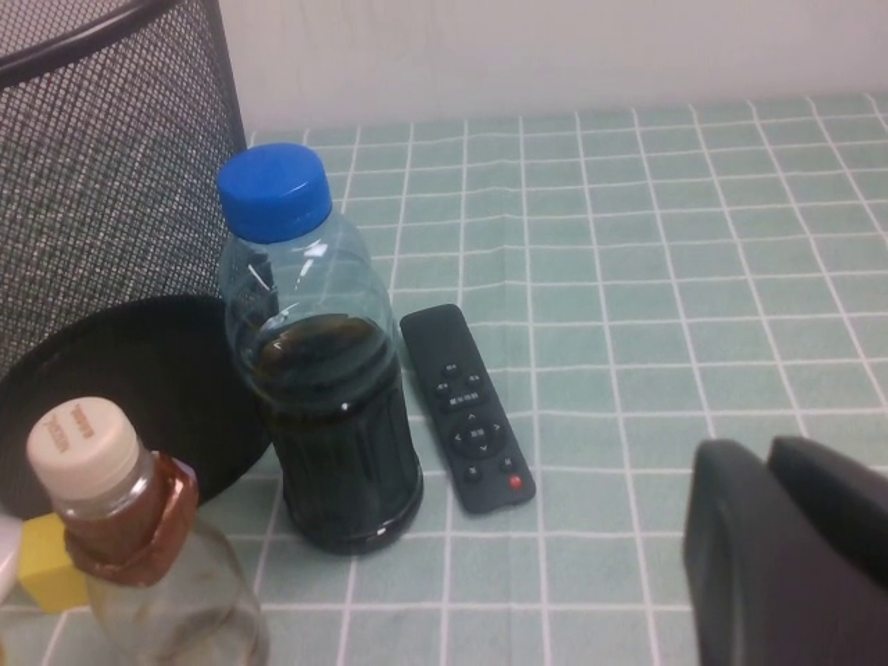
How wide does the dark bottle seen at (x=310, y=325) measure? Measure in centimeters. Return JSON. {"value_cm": 7.0}
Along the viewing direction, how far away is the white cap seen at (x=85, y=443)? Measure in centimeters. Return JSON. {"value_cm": 29.3}
